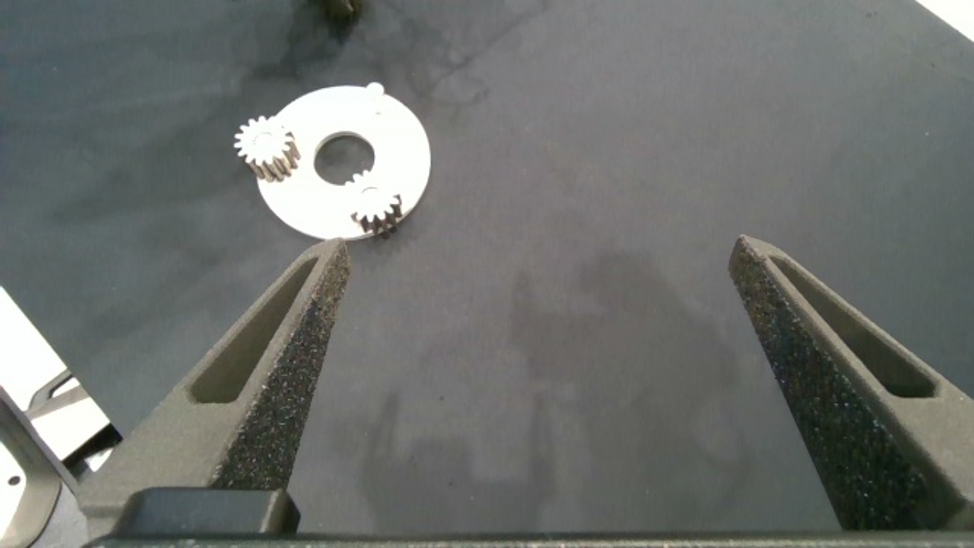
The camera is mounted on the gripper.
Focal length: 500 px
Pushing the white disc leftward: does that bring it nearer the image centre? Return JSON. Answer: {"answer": "no"}
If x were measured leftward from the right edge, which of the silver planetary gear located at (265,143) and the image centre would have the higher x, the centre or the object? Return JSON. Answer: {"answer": "the object"}
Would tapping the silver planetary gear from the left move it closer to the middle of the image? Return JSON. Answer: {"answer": "yes"}
